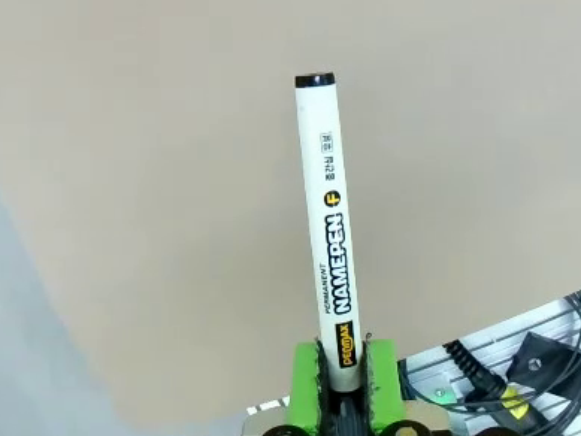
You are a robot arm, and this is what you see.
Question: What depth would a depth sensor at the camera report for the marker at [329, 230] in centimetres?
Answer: 12.7 cm.

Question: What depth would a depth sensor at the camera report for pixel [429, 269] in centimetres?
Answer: 40.5 cm.

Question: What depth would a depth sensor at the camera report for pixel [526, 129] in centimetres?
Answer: 36.9 cm.

